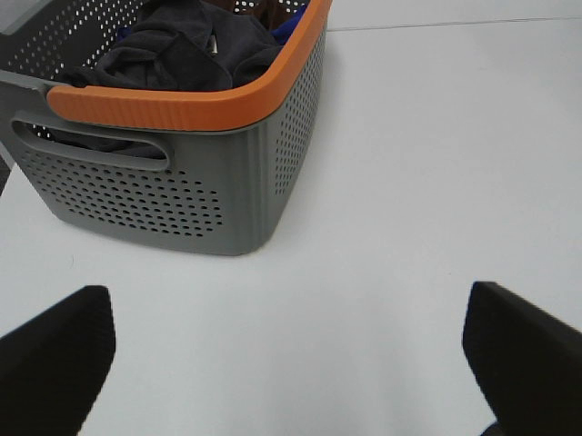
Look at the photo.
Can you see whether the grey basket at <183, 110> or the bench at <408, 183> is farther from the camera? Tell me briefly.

The bench lies farther out.

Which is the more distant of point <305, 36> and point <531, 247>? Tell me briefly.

Point <531, 247> sits farther back.

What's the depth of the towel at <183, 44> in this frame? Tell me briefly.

Maybe 45.7 cm.

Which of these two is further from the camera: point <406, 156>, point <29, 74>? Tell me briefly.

Point <406, 156> is further away.

